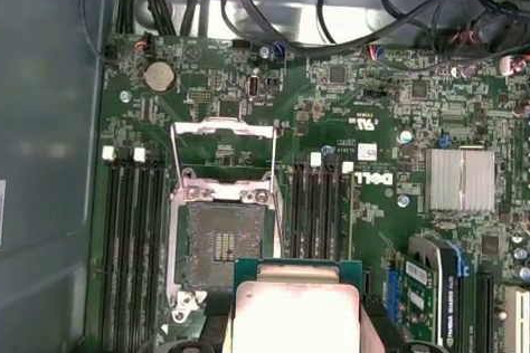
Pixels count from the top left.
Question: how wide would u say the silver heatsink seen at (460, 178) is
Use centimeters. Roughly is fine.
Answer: 5

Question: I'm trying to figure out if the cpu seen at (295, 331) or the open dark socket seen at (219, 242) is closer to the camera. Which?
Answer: cpu

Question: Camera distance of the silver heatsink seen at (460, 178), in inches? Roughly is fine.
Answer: 12

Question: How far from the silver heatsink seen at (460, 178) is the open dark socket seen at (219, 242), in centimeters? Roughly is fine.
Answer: 17

